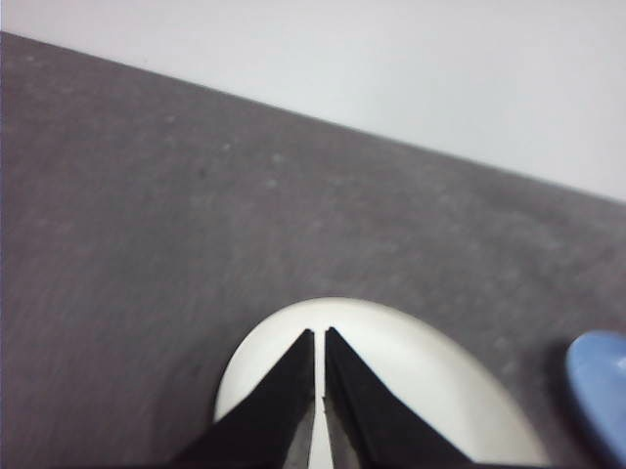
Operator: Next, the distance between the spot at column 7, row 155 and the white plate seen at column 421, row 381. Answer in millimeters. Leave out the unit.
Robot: 375
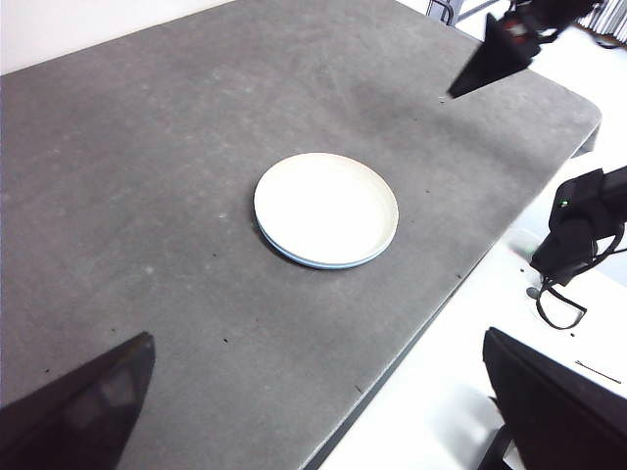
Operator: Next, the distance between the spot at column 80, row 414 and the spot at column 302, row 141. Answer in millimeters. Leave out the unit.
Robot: 680
